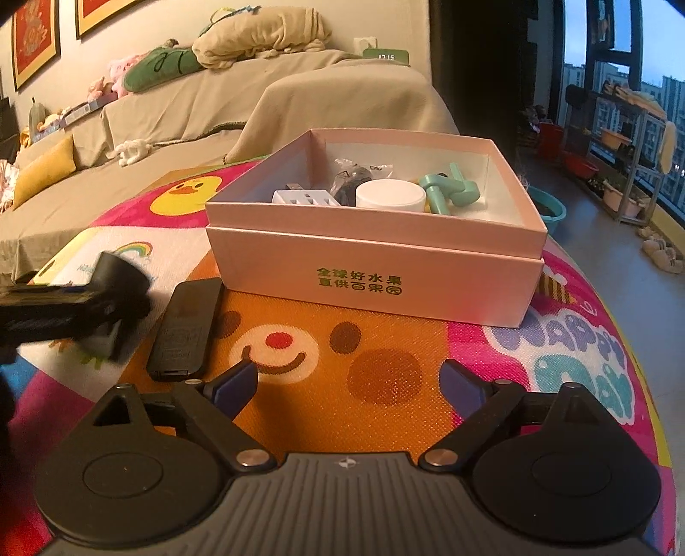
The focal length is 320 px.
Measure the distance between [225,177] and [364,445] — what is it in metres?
0.40

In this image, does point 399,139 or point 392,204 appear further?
point 399,139

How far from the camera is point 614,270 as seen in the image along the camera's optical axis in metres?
1.08

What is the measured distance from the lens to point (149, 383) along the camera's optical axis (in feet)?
0.52

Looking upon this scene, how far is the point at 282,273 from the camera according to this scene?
0.19 m

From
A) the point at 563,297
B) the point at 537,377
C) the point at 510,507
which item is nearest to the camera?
the point at 510,507

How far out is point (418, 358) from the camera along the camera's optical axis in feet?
0.55

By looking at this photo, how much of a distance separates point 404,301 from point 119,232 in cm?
33.4

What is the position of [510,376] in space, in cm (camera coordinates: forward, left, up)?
(15.2, -8.9, -4.8)

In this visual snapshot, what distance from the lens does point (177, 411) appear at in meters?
0.07

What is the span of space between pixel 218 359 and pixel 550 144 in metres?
2.92

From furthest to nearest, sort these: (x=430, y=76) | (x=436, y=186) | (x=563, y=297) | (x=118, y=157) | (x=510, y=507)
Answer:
1. (x=118, y=157)
2. (x=430, y=76)
3. (x=436, y=186)
4. (x=563, y=297)
5. (x=510, y=507)

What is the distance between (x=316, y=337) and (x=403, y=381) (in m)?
0.06

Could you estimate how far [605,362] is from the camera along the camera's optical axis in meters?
0.16

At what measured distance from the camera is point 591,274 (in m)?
1.07

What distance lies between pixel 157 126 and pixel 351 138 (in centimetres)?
114.8

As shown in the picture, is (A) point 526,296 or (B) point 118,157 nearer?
(A) point 526,296

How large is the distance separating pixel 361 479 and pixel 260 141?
1.672 feet

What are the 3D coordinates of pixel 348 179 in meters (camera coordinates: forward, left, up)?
(0.299, -0.001, 0.106)

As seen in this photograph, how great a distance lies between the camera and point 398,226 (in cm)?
15.6

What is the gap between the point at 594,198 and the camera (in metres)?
1.62

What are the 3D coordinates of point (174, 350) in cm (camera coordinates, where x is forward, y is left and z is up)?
(17.0, 10.4, -3.8)

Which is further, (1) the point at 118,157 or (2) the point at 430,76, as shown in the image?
(1) the point at 118,157
